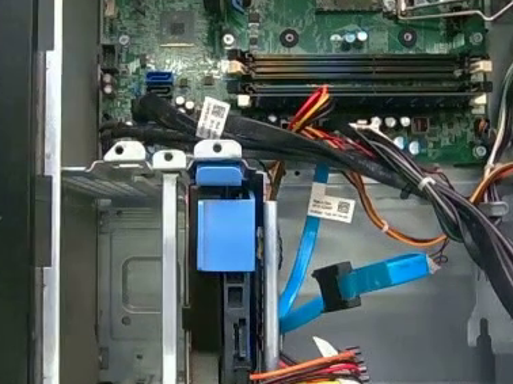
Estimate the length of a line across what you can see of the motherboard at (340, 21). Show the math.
Real span ≈ 24.2 cm
Edges: (102, 21), (485, 21)
Apparent span = 485 - 102 = 383 px
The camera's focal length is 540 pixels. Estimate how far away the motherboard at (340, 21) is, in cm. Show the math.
Depth = focal length · real span / apparent span = 540 · 24.2 / 383 = 34.1 cm
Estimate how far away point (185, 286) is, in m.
0.20
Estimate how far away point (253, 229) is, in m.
0.20
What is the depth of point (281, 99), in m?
0.31
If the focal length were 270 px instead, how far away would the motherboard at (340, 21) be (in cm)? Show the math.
Depth = focal length · real span / apparent span = 270 · 24.2 / 383 = 17.1 cm
